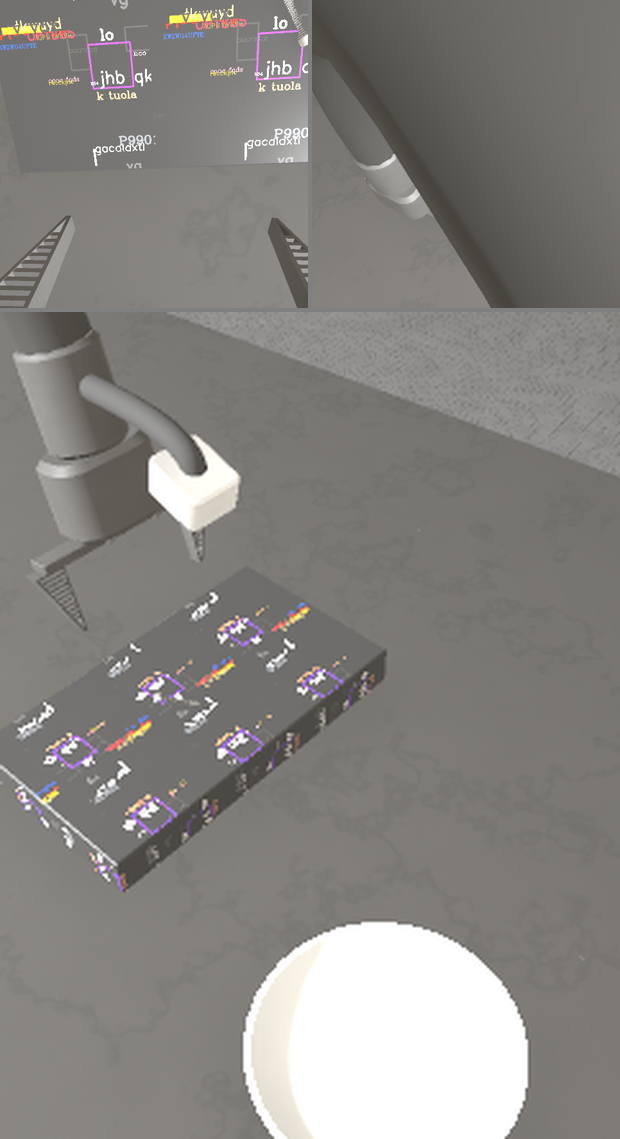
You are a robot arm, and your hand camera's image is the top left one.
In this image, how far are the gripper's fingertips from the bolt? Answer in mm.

93

